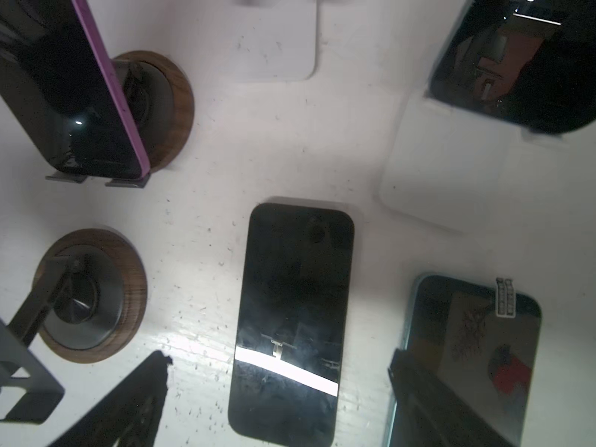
Tapping the teal-edged phone at (475, 340) on its right side as the camera sees it: will that move the teal-edged phone at (475, 340) away from the black phone at (292, 317)? Return JSON. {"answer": "no"}
Copying the photo's arrangement of the teal-edged phone at (475, 340) and the black phone at (292, 317) onto a shelf, which side would the black phone at (292, 317) occupy, right or left? Return JSON. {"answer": "left"}
